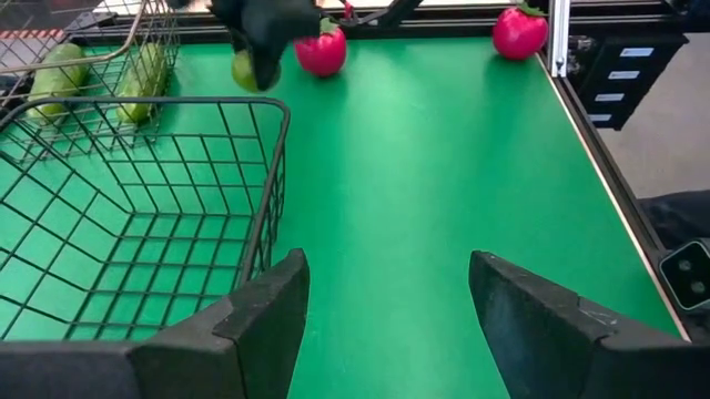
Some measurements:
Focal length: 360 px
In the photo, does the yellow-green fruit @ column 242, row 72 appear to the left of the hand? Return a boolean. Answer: True
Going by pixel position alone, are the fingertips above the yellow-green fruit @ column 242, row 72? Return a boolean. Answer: False.
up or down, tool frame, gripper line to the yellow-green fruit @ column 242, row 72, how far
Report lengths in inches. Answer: Up 2.2 inches.
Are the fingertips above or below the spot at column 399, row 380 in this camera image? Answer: Above.
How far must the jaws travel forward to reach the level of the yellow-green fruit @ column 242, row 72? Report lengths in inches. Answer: 13.4 inches.
